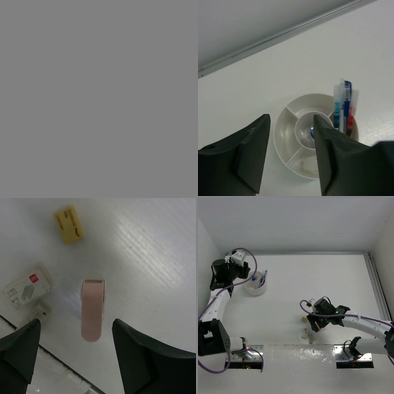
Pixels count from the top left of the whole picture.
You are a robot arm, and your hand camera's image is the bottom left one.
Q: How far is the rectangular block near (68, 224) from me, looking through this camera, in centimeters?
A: about 15.8 centimeters
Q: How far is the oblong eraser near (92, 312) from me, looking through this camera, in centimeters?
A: about 16.3 centimeters
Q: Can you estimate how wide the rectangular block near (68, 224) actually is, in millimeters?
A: about 21 millimeters
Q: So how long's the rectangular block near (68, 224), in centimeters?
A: about 3.2 centimeters
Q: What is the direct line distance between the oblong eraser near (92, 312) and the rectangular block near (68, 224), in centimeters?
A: about 9.0 centimeters
